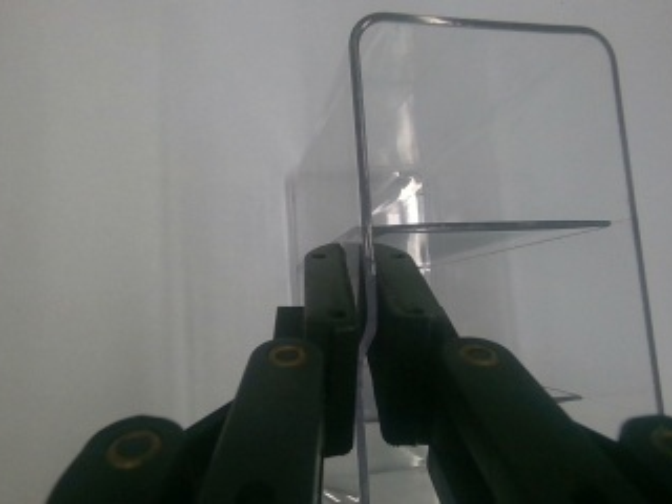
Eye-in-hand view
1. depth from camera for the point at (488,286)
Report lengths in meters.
0.211 m, roughly.
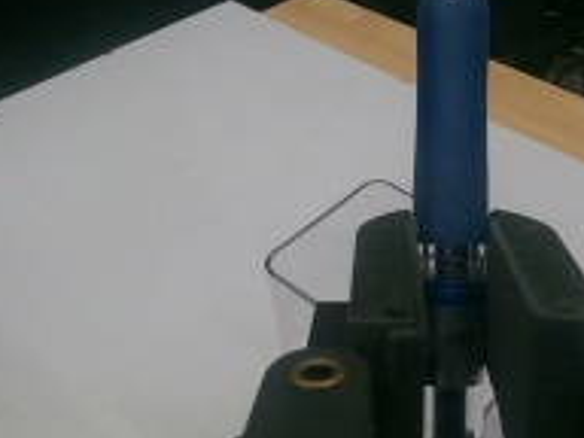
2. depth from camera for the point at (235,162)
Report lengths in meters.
0.434 m, roughly.
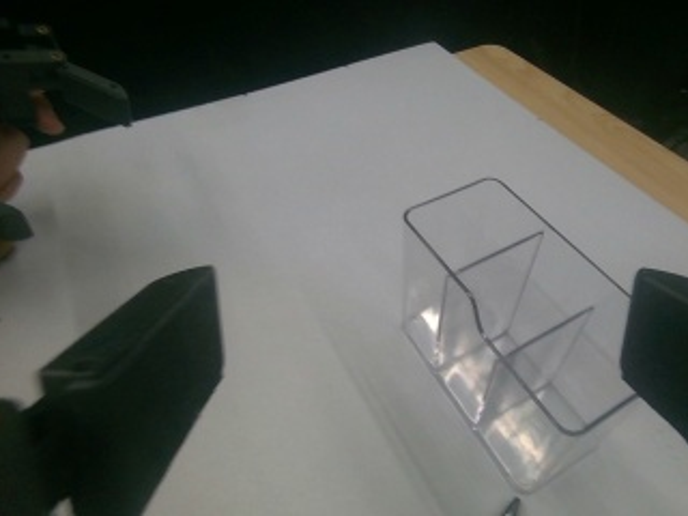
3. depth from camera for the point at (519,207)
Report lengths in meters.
0.241 m, roughly.
